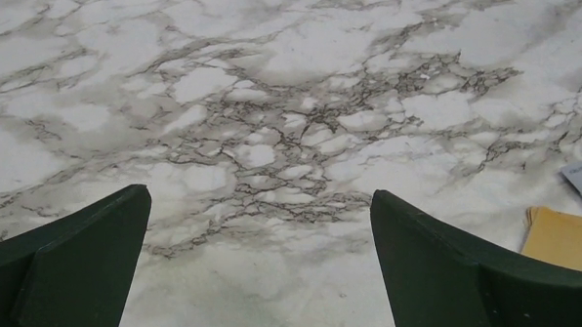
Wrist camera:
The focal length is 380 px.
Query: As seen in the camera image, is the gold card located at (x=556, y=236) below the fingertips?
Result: Yes.
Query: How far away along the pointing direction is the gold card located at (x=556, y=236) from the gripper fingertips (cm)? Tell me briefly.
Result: The axial distance from the jaws to the gold card located at (x=556, y=236) is 3.3 cm.
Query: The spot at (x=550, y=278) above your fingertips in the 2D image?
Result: No.
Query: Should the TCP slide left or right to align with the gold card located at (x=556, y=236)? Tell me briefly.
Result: To line up with the gold card located at (x=556, y=236), the gripper must shift right.
